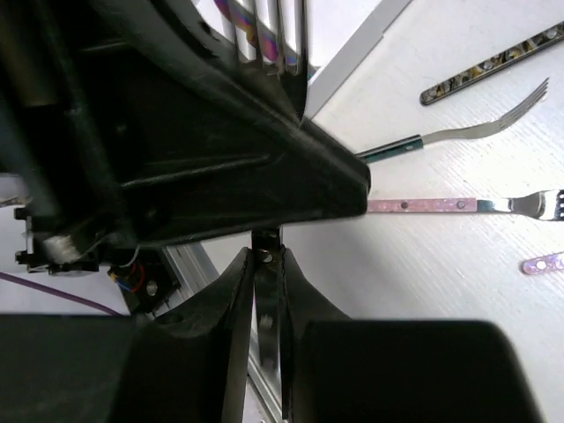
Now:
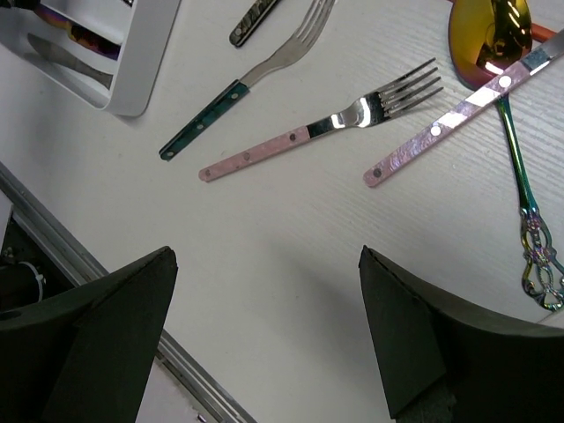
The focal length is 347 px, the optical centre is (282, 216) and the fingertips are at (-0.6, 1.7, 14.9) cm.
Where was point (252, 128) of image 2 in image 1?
[415, 181]
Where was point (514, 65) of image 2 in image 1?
out of view
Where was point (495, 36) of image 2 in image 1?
out of view
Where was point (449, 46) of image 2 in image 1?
out of view
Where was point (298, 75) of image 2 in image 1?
[478, 149]
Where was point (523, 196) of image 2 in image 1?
out of view
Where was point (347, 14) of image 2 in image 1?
[552, 114]
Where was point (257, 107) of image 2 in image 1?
[426, 164]
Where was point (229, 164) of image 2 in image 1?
[383, 205]
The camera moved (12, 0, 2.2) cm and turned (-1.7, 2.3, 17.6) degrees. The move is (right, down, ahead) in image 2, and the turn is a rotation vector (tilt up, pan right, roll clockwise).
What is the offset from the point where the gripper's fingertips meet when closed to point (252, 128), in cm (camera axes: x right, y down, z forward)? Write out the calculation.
Match in image 1: (415, 181)
Lens distortion: small
With the camera's turn undone = (415, 181) rotated by (1.7, -2.3, -17.6) degrees = (382, 135)
Disparity in x = 382 - 252 = 130 px
Pixels from centre = 382 - 282 = 100 px
Depth = (focal length * move right - pixels from centre * move ahead) / disparity = (347 * 12 - 100 * 2.2) / 130 = (4164 - 220) / 130 = 3944 / 130 = 30.3 cm
Right of the camera = (x - centre x) * depth / focal length = (252 - 282) * 30.3 / 347 = -2.6 cm
Down from the camera = (y - centre y) * depth / focal length = (128 - 216) * 30.3 / 347 = -7.7 cm
Offset = (right, down, depth) - fingertips = (-2.6, -7.7, 30.3) - (-0.6, 1.7, 14.9) = (-2.0, -9.4, 15.4) cm
Is that point where the fingertips would close? no
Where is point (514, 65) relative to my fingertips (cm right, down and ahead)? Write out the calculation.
Match in image 1: out of view, so can't triangulate
Depth: about 20.1 cm
Right of the camera: about 13.7 cm
Down from the camera: about -8.9 cm
Offset = (right, down, depth) - fingertips = (13.7, -8.9, 20.1) - (-0.6, 1.7, 14.9) = (14.3, -10.6, 5.2) cm
Is that point where the fingertips would close? no
